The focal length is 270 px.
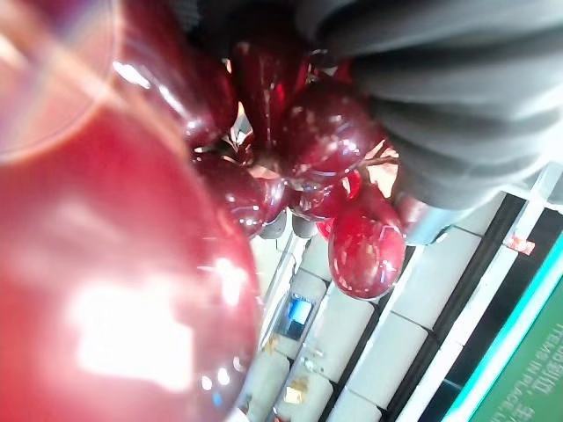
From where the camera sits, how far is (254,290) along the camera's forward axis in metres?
0.07

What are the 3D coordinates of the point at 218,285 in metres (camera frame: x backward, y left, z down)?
(-0.063, 0.016, 0.013)

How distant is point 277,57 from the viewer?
2.54 inches

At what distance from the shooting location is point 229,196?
7.2 centimetres

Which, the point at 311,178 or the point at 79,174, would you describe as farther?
the point at 311,178

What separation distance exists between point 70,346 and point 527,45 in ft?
0.28

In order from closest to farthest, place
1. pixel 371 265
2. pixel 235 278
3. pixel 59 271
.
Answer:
1. pixel 59 271
2. pixel 235 278
3. pixel 371 265

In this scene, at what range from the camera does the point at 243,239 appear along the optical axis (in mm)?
71

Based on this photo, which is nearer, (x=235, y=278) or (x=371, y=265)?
(x=235, y=278)

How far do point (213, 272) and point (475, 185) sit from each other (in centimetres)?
6.1

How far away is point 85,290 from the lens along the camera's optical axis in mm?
48

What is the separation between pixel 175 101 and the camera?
2.38 inches

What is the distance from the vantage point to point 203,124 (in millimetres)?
66

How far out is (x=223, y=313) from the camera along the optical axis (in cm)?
6.4

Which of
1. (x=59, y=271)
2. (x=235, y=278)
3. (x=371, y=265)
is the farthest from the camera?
(x=371, y=265)

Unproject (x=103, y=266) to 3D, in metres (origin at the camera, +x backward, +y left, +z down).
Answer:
(-0.049, 0.033, 0.007)

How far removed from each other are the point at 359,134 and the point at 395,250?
0.04m

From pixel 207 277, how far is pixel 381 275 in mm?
58

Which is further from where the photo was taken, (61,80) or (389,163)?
(389,163)

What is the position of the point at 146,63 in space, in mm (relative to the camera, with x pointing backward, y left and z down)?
(-55, 29, -33)

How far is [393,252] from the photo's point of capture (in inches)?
3.55

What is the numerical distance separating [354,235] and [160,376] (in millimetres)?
66
